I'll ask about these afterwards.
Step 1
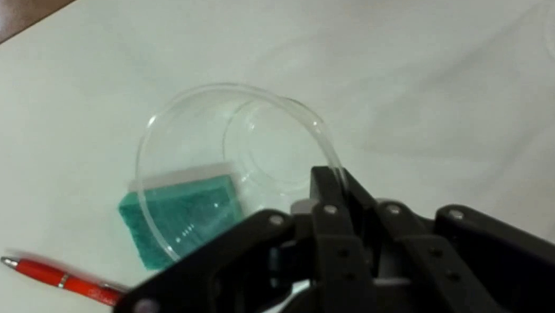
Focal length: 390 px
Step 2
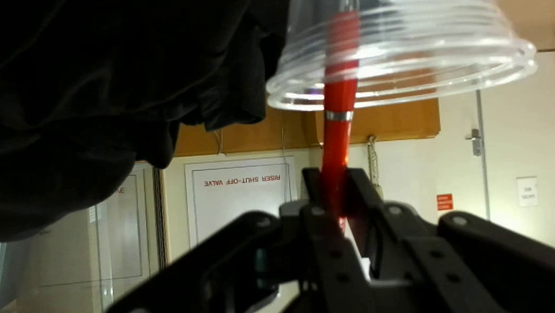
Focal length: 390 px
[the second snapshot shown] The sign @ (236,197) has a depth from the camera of 2837 mm.
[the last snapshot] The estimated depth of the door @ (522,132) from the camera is 3906 mm.
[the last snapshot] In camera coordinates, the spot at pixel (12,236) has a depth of 294 mm.
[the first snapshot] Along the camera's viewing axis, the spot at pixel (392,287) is 96 mm out.
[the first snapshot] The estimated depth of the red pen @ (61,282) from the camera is 315 mm.
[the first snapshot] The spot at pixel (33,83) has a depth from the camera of 254 mm.
